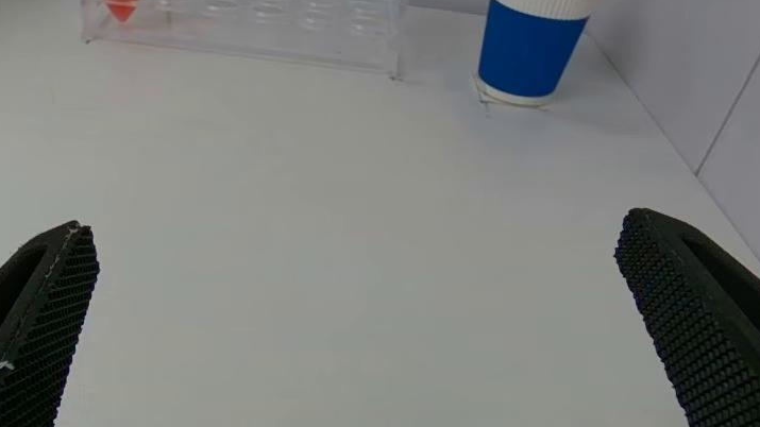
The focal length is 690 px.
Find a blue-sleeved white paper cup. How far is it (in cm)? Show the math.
Position in the image: (537, 9)
Endpoints: (486, 21), (579, 36)
Span in the image = sqrt((579 - 486)^2 + (36 - 21)^2) = 94 px
Physical span: about 6.3 cm
Depth = focal length * physical span / span in the image = 690 * 6.3 / 94 = 46.2 cm
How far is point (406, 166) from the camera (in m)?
0.42
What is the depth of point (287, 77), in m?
0.50
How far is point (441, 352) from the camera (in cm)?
30.0
